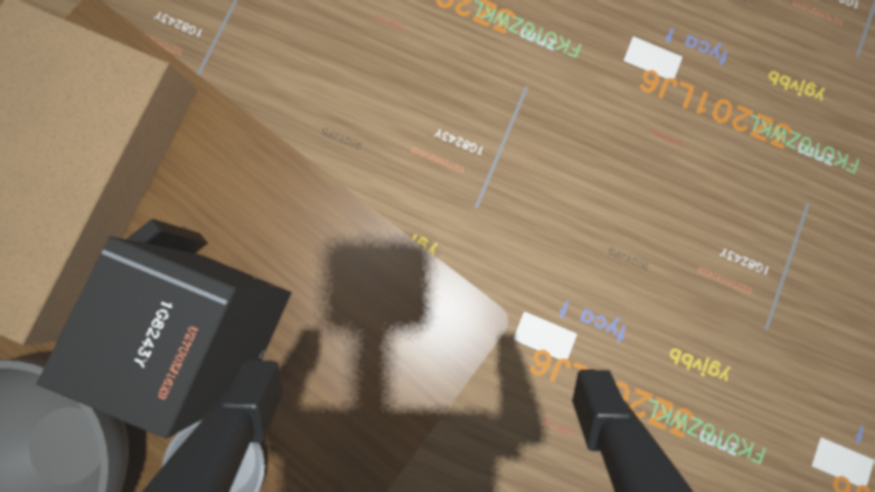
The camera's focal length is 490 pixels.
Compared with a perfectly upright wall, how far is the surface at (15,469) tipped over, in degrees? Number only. 53
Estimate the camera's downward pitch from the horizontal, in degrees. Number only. 83
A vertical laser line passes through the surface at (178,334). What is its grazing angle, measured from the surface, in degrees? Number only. 90
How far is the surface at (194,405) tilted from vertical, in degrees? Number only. 0
